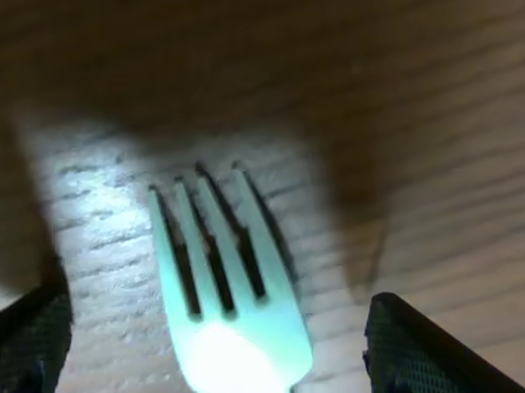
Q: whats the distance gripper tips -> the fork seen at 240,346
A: 0.006 m.
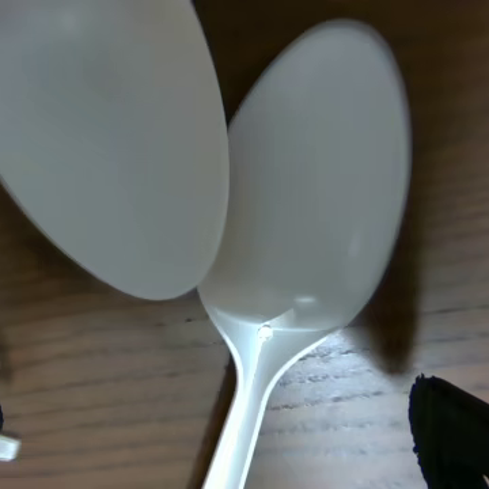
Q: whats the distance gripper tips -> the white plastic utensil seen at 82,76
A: 0.068 m.
